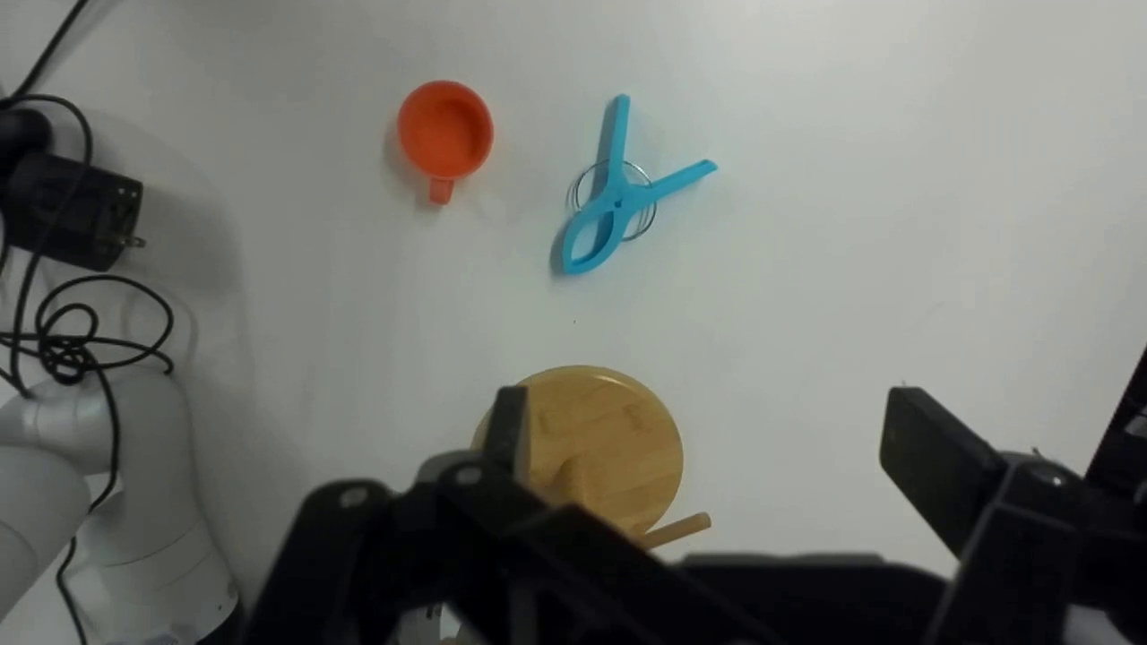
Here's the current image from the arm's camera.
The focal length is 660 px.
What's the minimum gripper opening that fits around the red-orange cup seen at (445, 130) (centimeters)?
That'd be about 6.0 centimeters.
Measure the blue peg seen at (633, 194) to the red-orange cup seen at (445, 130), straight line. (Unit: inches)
approx 5.1 inches
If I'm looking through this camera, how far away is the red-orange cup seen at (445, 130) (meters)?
0.420 meters or so.
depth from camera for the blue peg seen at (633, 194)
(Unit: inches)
The blue peg seen at (633, 194) sits about 17.3 inches away.
